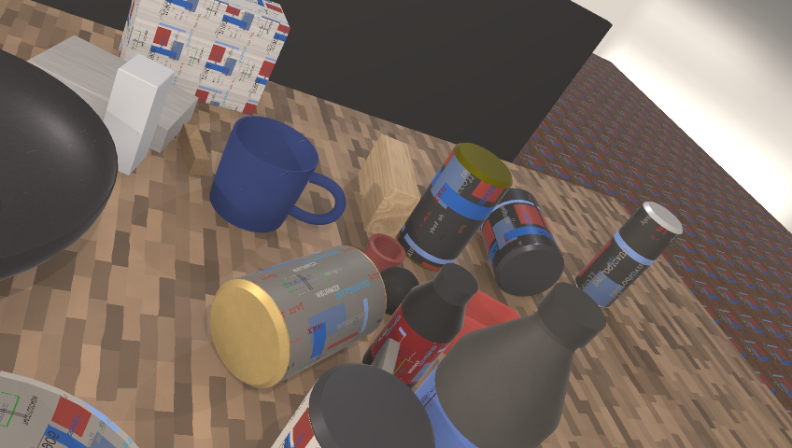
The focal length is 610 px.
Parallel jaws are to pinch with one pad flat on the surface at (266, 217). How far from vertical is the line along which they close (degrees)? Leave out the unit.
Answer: 86
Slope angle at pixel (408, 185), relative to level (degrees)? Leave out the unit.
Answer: 0
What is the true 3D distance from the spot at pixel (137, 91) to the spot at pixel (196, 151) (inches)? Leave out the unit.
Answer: 4
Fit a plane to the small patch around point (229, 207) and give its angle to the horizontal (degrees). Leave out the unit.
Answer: 86
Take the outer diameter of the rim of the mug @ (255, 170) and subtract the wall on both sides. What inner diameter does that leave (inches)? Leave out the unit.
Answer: 3
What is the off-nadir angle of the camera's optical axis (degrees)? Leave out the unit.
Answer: 59
